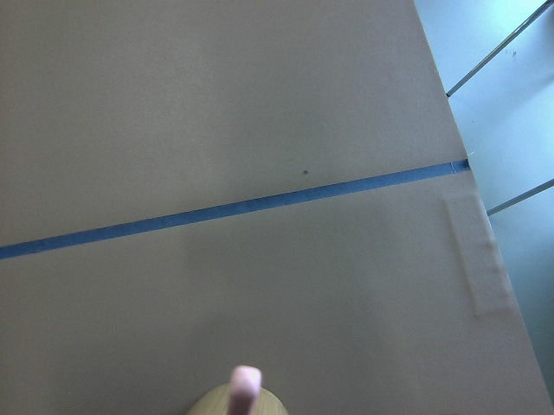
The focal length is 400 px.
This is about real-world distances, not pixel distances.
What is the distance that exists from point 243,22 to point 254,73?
55 millimetres

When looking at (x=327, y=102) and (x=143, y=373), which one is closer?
(x=143, y=373)

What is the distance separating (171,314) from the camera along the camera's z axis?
30.8 cm

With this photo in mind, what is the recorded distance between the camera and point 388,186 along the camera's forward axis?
1.122 ft

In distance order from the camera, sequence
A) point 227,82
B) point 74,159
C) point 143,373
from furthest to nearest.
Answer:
point 227,82 → point 74,159 → point 143,373

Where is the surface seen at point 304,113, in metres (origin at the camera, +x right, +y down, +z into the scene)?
(0.023, -0.082, 0.356)

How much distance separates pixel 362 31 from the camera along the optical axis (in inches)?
14.98

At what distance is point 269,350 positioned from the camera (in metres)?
0.304

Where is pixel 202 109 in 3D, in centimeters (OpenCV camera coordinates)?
(-6.7, -8.6, 35.3)

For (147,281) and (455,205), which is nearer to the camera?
(147,281)

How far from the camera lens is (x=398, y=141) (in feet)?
1.159

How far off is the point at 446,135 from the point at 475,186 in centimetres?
5.2

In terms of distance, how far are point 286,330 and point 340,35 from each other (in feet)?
0.892

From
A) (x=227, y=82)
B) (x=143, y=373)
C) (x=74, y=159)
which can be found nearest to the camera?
(x=143, y=373)

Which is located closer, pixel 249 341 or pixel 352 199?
pixel 249 341

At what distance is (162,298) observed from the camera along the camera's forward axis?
0.311 meters

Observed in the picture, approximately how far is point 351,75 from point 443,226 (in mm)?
158

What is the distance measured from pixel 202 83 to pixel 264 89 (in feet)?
0.182

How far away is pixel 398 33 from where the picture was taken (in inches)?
15.04

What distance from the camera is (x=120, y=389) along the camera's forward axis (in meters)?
0.293

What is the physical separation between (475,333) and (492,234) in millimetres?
83

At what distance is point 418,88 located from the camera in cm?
36.8

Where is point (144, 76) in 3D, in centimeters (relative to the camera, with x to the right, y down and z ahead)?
(-11.9, -11.7, 35.9)
